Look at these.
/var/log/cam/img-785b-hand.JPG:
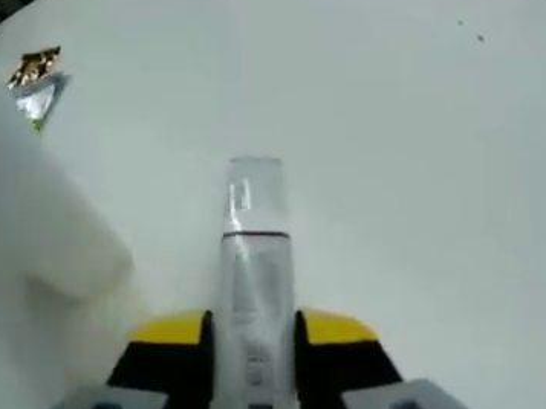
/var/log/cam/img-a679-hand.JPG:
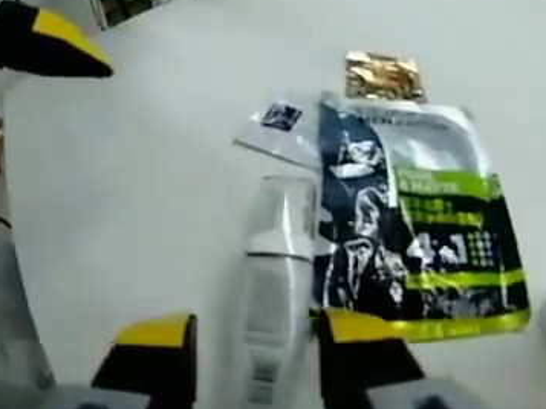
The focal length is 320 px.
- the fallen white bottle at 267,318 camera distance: 11.1 centimetres
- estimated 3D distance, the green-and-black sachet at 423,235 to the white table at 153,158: 16.7 centimetres
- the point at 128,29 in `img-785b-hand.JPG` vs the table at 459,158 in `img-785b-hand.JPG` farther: The point at 128,29 in `img-785b-hand.JPG`
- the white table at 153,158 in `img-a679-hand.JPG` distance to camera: 19.7 centimetres
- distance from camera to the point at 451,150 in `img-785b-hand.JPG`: 18.1 centimetres
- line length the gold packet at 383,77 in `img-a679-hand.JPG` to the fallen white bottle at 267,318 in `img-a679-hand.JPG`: 20.4 centimetres
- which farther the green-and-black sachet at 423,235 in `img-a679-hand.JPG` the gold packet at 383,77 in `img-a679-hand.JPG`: The gold packet
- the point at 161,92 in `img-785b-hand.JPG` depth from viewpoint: 21.1 centimetres
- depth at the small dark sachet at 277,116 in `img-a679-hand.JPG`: 20.8 centimetres
